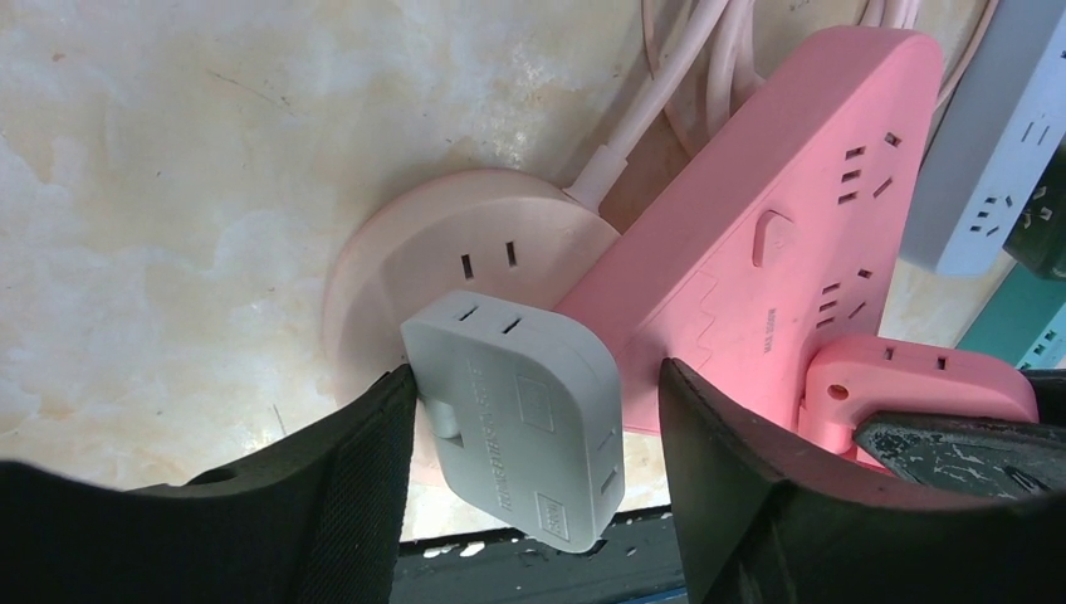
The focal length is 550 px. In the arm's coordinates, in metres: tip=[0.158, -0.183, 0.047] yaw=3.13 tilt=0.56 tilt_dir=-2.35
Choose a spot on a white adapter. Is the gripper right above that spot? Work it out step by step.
White adapter: at (516, 370)
Where the gripper would land: (541, 372)
Gap right in the image ≈ -0.016 m
Gap up in the image ≈ 0.020 m
Image right, in the arm's axes = (cos(yaw), sin(yaw)) = (cos(3.13), sin(3.13)) = (-1.000, 0.012)
Image up, in the arm's axes = (-sin(yaw), cos(yaw)) = (-0.012, -1.000)
Move = gap right · image right + gap up · image up = -0.016 · (-1.000, 0.012) + 0.020 · (-0.012, -1.000) = (0.016, -0.020) m
New position = tip + move = (0.158, -0.183) + (0.016, -0.020) = (0.174, -0.203) m
Length of the move = √(0.016² + (-0.020)²) = 0.026 m
Lined up (within 0.02 m)? 0.026 ≥ 0.02, so no
